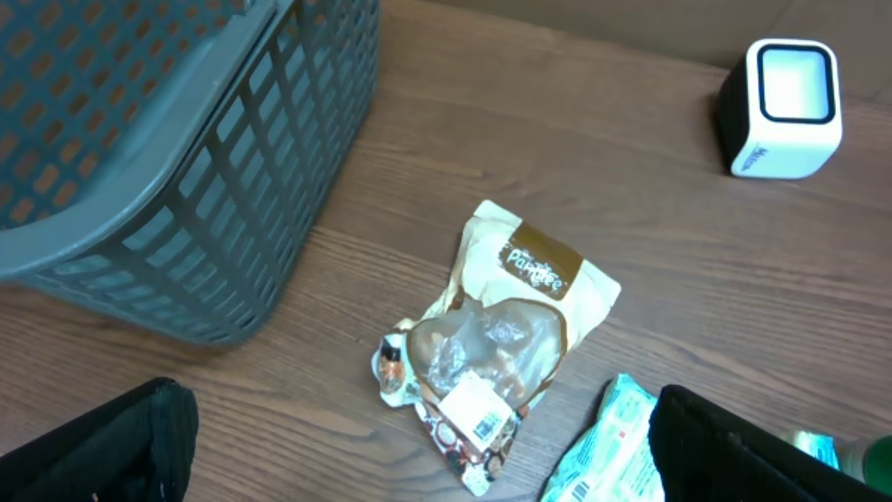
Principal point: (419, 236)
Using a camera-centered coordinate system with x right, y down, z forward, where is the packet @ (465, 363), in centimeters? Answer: (3.7, 10.2, 38.8)
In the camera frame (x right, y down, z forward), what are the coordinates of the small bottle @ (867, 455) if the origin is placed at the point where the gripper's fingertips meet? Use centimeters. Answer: (30.2, 11.3, 22.6)
